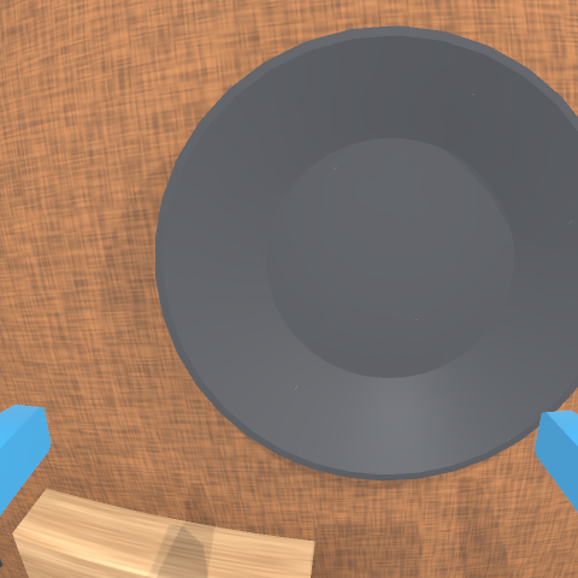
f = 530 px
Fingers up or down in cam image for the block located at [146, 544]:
down
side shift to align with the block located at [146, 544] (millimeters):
68 to the left
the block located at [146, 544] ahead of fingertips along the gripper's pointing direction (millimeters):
88
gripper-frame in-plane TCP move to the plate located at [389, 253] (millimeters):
33 to the right / 23 up
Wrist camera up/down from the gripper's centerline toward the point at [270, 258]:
up
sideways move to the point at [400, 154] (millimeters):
35 to the right
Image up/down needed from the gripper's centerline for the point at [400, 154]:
up
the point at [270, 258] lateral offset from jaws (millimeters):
8 to the left
